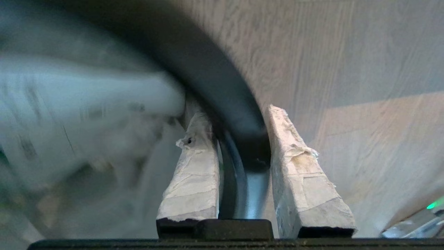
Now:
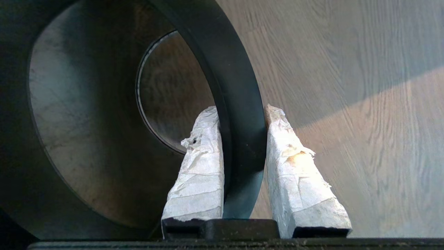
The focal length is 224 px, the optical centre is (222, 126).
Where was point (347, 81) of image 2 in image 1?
[385, 79]
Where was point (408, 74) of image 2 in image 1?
[424, 89]
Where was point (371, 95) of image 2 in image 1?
[393, 97]
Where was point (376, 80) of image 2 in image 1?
[403, 85]
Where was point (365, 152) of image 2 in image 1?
[365, 142]
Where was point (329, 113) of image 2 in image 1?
[359, 102]
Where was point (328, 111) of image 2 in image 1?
[359, 100]
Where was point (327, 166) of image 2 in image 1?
[335, 146]
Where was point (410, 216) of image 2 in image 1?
[366, 197]
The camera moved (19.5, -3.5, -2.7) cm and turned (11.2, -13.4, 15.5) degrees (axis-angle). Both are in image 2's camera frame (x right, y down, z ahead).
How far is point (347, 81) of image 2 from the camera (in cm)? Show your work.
In image 1: (385, 79)
Lens distortion: small
Corrected for the turn = (385, 79) rotated by (-11.2, 13.4, -15.5) degrees = (454, 61)
Parallax in x = 454 - 347 = 107 px
Pixels from centre = 454 - 222 = 232 px
Depth = (focal length * move right - pixels from centre * move ahead) / parallax = (224 * 19.5 - 232 * (-2.7)) / 107 = (4368 - (-626.4)) / 107 = 4994.4 / 107 = 46.7 cm
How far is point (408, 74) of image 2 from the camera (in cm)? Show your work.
In image 1: (424, 89)
Lens distortion: too large to triangulate
Estimated depth: about 47.3 cm
